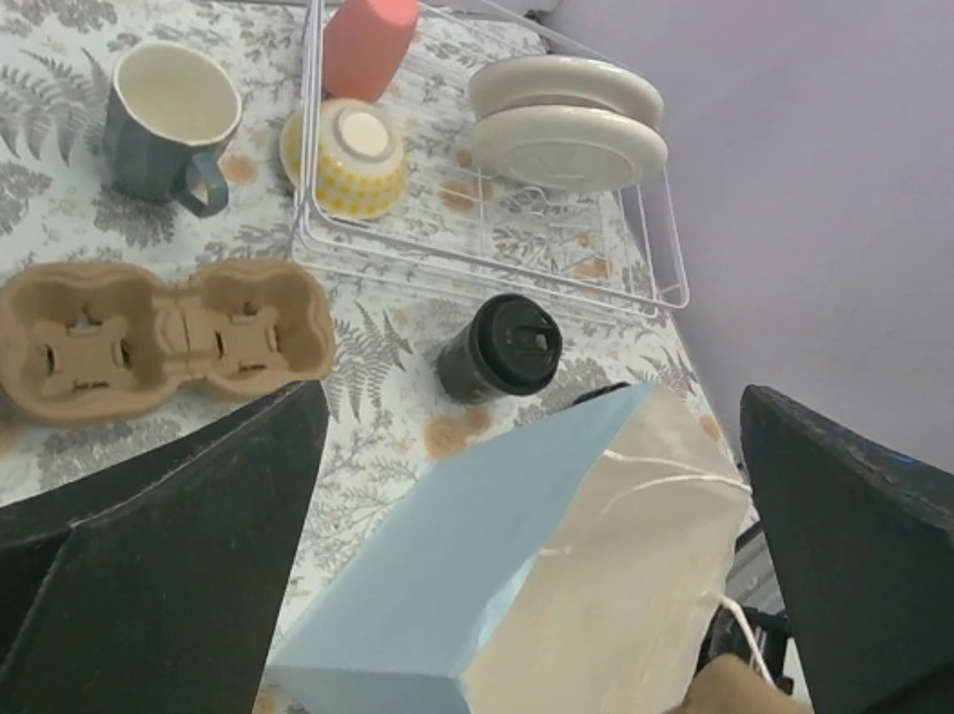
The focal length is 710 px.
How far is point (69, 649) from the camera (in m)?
0.069
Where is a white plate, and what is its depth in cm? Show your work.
Position in the image: (537, 80)
Edge pixels: (470, 83), (658, 95)
Apparent size = √((658 - 470)² + (95 - 83)²) = 188 px
Real size ≈ 18.6 cm
Depth = focal length · real size / apparent size = 710 · 18.6 / 188 = 70.2 cm
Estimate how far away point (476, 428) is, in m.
0.672
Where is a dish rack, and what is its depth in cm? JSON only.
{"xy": [468, 234], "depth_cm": 75.4}
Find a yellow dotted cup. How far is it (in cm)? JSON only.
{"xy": [363, 171], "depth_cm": 62.2}
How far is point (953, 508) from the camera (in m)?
0.081
